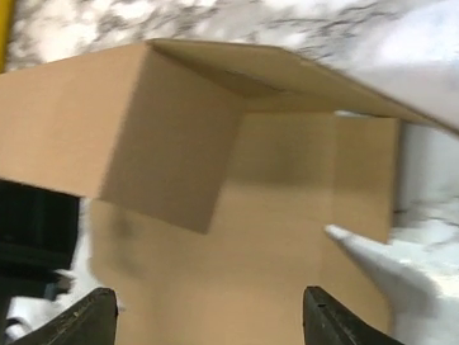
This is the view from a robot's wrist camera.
[request] Tell me how much farther the gripper must advance to line up with the box at pixel column 217, row 157.
[1] 0.7 inches [2] 1.2 inches [3] 1.9 inches
[reply] [3]
[request] How far left or right should I steer the arm to line up with the box at pixel column 217, row 157?
[reply] 0.1 inches to the right
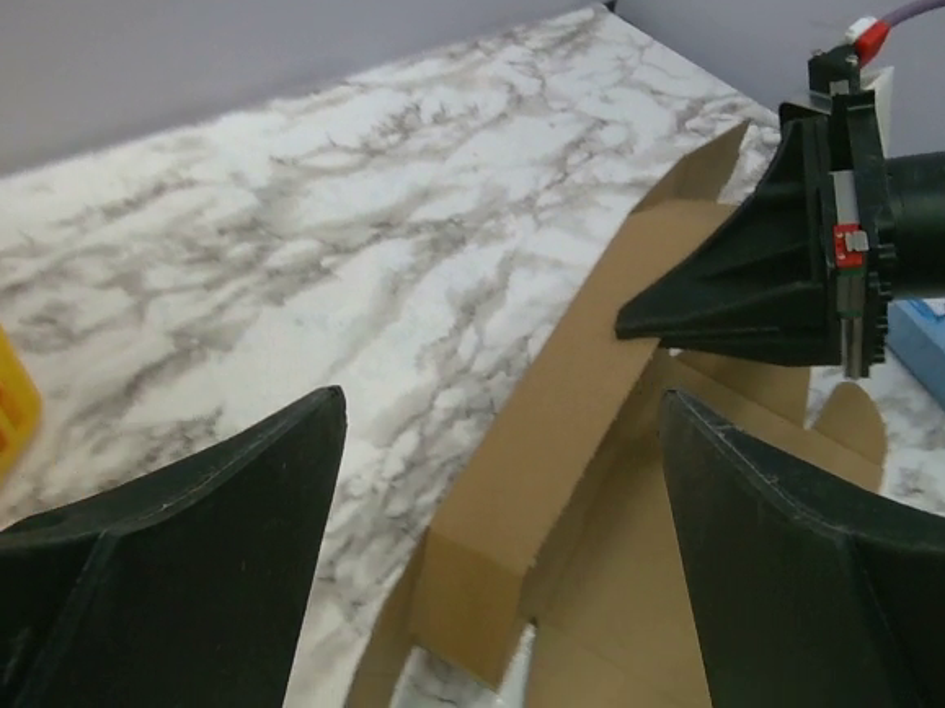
[request] Tell me how much farther the gripper must advance to line up with the cardboard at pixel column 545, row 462.
[1] 0.8 inches [2] 0.4 inches
[reply] [1]
[request] How far left or right should I steer the arm to line up with the cardboard?
[reply] 0.5 inches to the right
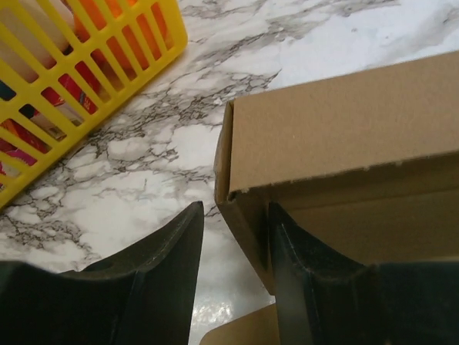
[request] How far left or right should I steer the arm to line up with the box at pixel column 375, row 157?
[1] 1.8 inches to the left [2] 1.8 inches to the right
[reply] [2]
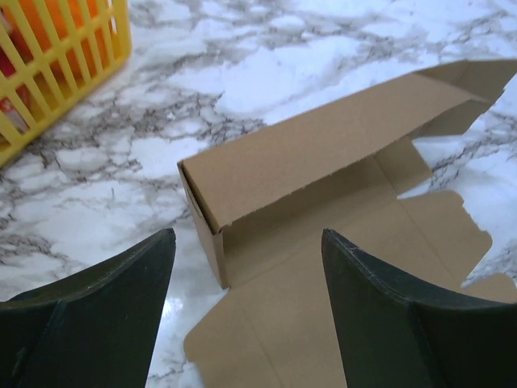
[request] How far left or right should I steer the arm to line up with the cardboard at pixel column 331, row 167?
[1] 1.8 inches to the left [2] 1.8 inches to the right
[reply] [2]
